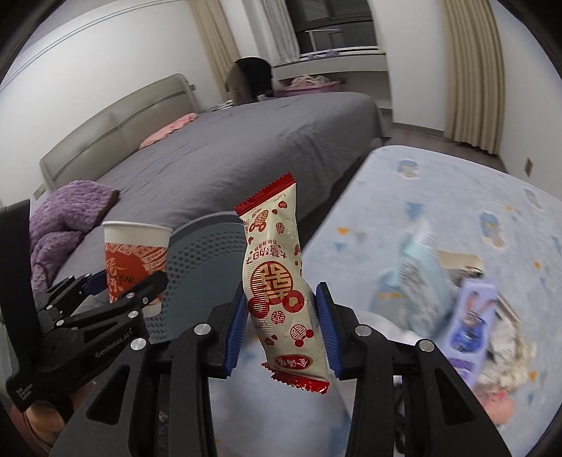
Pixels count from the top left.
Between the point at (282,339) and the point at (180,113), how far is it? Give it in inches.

about 100.5 inches

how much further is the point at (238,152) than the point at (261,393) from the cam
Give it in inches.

about 15.8 inches

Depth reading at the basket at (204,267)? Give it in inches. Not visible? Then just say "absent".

about 16.7 inches

